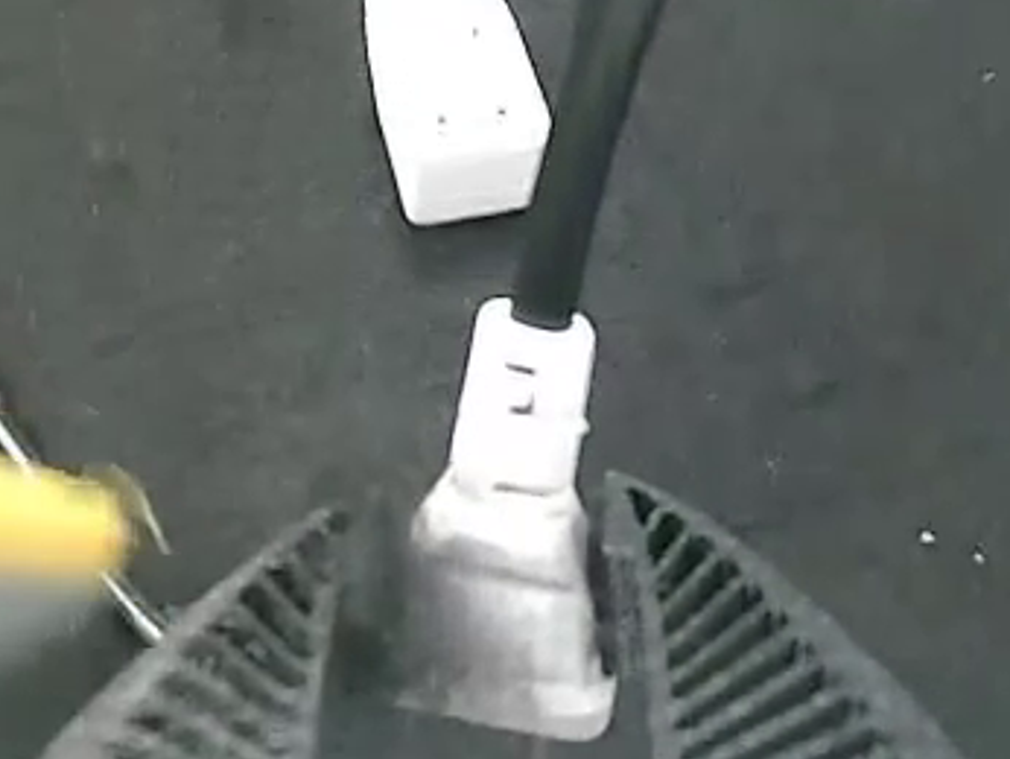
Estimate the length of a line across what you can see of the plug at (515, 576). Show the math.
Real size ~ 3.9 cm
Edge pixels: (494, 725), (552, 330)
Size in the image = sqrt((552 - 494)**2 + (725 - 330)**2) = 399 px
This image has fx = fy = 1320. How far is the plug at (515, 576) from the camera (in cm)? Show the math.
Distance = focal length * real size / size in the image = 1320 * 3.9 / 399 = 12.9 cm
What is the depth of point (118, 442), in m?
0.221
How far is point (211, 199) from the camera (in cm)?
25.1
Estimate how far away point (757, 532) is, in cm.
22.1
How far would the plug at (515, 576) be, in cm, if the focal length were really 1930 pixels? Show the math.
Distance = focal length * real size / size in the image = 1930 * 3.9 / 399 = 18.9 cm
